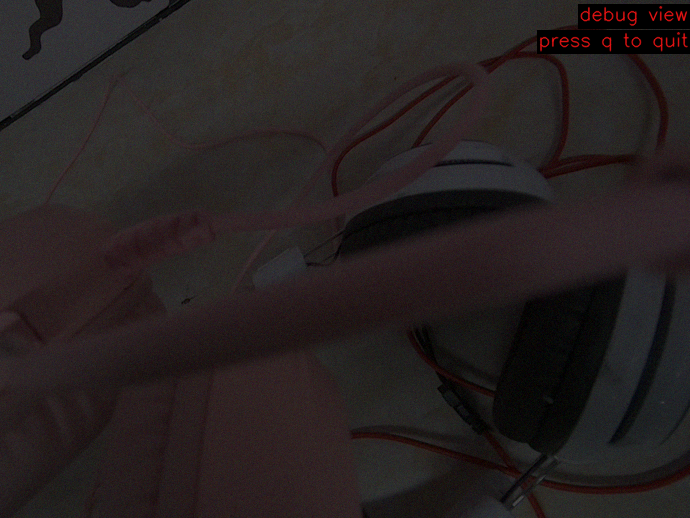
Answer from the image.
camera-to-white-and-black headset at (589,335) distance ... 166 millimeters
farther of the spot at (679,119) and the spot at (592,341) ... The spot at (679,119)
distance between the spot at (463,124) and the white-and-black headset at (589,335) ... 161 millimeters
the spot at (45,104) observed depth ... 423 millimeters
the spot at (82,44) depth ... 440 millimeters
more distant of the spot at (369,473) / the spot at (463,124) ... The spot at (463,124)
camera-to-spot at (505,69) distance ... 315 millimeters
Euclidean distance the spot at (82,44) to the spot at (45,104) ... 77 millimeters
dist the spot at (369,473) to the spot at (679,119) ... 257 millimeters
